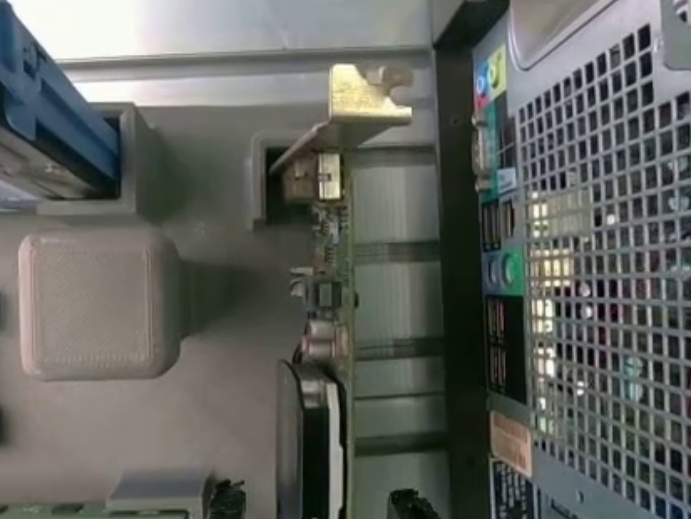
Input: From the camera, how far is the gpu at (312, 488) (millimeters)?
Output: Approx. 187 millimeters
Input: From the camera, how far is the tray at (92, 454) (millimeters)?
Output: Approx. 251 millimeters
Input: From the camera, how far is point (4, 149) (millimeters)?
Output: Approx. 150 millimeters
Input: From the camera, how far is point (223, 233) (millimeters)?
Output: Approx. 262 millimeters
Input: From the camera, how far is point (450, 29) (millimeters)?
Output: Approx. 251 millimeters
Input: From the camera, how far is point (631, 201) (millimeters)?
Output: Approx. 161 millimeters
